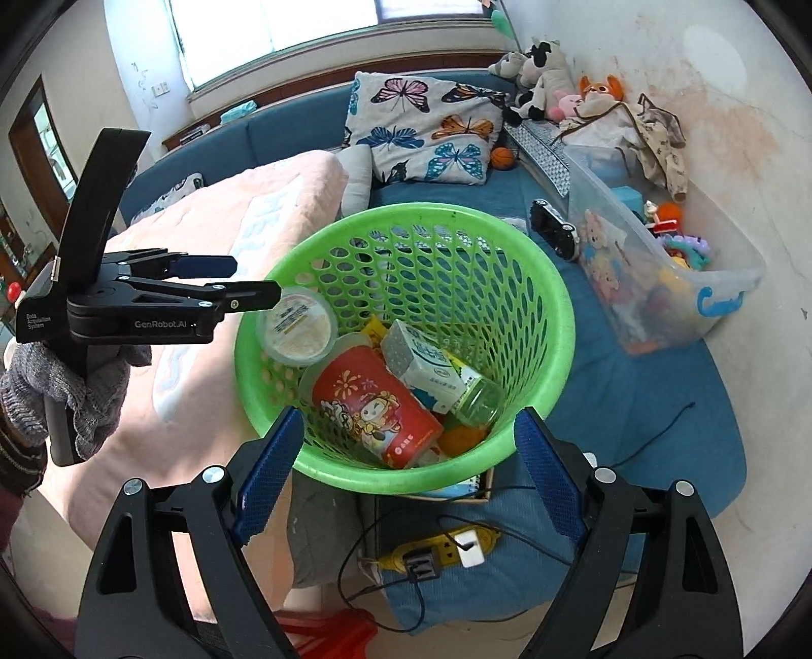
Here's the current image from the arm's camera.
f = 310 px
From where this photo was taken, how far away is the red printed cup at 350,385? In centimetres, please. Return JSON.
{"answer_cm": 24.9}
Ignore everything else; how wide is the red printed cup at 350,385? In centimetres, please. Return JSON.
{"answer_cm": 6.1}
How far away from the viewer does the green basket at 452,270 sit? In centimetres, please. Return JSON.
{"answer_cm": 34.2}
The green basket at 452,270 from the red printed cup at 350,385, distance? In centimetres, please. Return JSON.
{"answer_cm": 17.3}
